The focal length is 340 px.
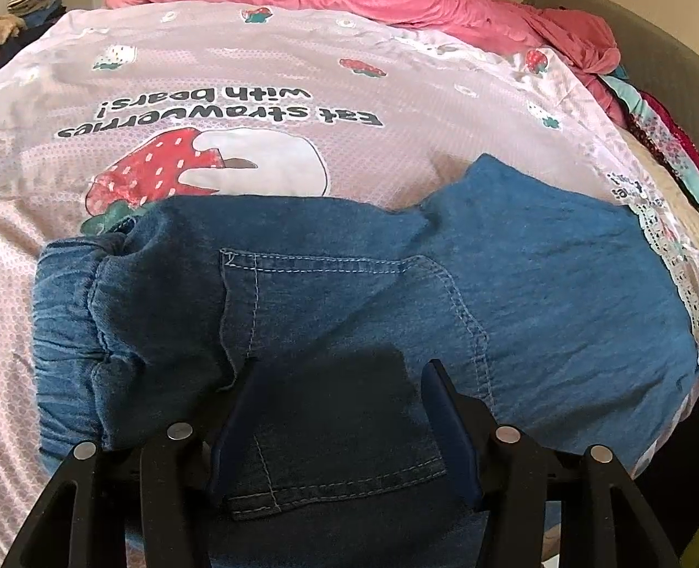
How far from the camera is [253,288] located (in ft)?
0.41

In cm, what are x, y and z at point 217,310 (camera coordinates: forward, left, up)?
(11.6, 4.8, -1.0)

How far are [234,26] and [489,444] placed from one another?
0.55 meters

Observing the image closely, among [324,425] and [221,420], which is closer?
[221,420]

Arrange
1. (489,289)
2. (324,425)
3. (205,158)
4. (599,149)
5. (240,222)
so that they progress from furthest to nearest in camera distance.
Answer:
(599,149)
(205,158)
(489,289)
(240,222)
(324,425)

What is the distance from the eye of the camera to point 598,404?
0.454 feet

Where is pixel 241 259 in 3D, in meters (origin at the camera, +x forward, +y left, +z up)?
(0.128, 0.042, 0.010)

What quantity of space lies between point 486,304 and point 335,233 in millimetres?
79

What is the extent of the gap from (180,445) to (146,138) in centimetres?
21.3

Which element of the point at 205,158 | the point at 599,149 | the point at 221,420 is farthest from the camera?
the point at 599,149

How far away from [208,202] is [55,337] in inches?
3.28

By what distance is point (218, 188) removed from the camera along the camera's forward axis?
175mm

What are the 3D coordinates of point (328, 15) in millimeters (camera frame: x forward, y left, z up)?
(460, 33, 475)

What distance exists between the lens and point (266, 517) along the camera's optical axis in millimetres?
86

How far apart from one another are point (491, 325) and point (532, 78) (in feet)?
2.15

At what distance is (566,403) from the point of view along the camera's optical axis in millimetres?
135

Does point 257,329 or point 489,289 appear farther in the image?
point 489,289

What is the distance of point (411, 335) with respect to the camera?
0.14 metres

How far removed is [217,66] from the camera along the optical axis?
26.8 centimetres

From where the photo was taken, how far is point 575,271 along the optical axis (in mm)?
191

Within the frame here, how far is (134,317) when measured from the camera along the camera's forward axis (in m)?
0.09

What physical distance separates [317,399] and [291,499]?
37 millimetres

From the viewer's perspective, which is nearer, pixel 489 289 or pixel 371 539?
pixel 371 539
